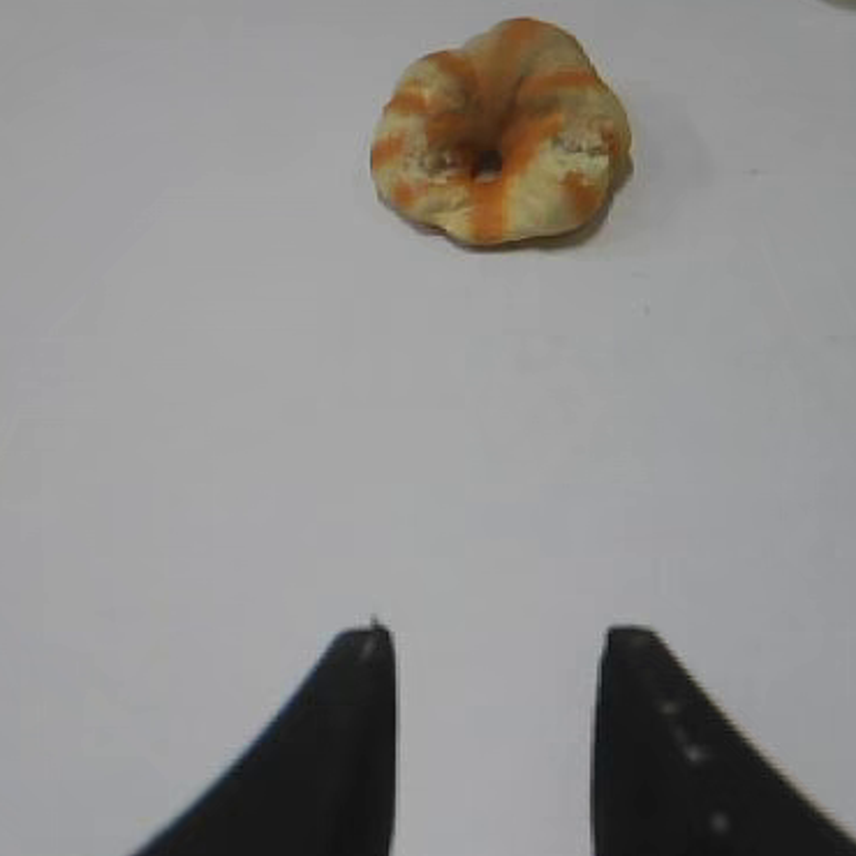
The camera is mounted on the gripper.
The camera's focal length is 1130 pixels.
What's the minimum gripper opening that fits around the pastry, in inches? Number only.
3.8
Give the depth of the pastry relative to the camera. Answer in inches. Number only.
17.8
